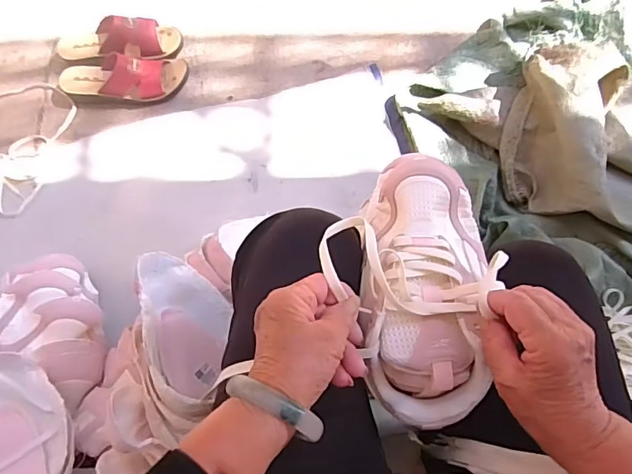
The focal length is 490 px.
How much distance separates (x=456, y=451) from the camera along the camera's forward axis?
16.19 inches

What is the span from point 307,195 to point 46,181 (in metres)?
0.46

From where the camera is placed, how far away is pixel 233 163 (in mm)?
880

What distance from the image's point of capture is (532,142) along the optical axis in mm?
831

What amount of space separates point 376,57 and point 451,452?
2.527 ft

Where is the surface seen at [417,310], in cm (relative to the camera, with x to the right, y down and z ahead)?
(7.7, 5.5, 36.6)

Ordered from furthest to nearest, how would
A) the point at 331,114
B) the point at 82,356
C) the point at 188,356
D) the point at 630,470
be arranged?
the point at 331,114 > the point at 82,356 > the point at 188,356 > the point at 630,470

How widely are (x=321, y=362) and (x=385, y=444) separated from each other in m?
0.41

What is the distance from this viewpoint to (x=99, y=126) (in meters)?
0.93

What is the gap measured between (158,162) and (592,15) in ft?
2.89

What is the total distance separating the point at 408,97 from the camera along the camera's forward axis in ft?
2.97

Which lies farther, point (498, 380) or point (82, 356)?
point (82, 356)

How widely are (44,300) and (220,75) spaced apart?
51.0cm

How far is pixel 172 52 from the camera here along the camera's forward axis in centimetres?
96.2

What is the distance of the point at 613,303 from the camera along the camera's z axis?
74.9 centimetres

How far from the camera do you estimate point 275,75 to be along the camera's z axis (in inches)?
37.68

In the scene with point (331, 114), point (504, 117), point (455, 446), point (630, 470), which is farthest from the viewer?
point (331, 114)

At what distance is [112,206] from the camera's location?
880mm

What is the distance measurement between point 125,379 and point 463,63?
79.6 cm

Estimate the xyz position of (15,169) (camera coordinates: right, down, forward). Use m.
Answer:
(-0.529, -0.119, 0.896)

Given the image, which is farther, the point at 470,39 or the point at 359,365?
the point at 470,39

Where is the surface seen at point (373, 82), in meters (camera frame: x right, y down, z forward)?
(0.111, -0.295, 0.943)

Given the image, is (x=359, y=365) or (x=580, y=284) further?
(x=580, y=284)
